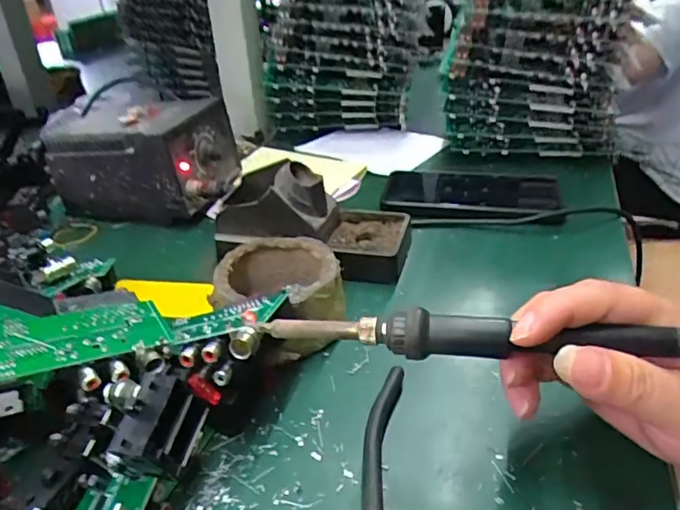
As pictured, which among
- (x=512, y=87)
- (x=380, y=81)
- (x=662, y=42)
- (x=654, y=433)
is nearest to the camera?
(x=654, y=433)

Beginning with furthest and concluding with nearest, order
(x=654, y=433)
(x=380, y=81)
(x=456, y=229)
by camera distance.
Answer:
(x=380, y=81)
(x=456, y=229)
(x=654, y=433)

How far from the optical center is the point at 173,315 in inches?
15.63

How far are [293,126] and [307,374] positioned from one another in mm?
430

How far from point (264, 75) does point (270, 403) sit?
0.45m

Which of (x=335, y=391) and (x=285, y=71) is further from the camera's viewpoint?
(x=285, y=71)

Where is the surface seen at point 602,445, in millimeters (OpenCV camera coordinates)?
(134, 98, 276)

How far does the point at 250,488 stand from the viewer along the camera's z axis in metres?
0.27

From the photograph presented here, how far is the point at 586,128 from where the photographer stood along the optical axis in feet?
1.76

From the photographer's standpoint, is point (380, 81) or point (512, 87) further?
point (380, 81)

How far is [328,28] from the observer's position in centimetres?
63.7

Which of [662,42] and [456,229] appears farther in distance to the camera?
[662,42]

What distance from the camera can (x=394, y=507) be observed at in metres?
0.26

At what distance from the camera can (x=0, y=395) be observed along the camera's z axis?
0.779 feet

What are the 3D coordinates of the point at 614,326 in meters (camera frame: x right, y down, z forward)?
(0.114, 0.030, 0.224)

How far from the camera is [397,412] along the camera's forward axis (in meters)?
0.30

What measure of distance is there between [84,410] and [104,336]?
43 mm

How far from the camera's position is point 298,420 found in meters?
0.30

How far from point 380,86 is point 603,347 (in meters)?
0.49

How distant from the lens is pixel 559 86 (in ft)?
1.71

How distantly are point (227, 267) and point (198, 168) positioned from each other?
191mm

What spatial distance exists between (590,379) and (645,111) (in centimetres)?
92.2

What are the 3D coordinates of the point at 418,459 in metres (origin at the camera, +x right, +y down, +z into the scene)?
(0.040, 0.104, 0.276)
